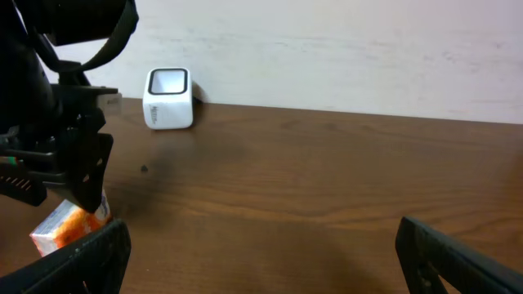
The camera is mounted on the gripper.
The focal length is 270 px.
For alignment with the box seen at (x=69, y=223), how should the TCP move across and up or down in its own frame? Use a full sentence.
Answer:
Move the gripper 16.9 centimetres to the left and 8.8 centimetres down.
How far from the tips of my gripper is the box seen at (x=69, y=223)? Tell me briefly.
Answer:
The box seen at (x=69, y=223) is 22.0 centimetres away.
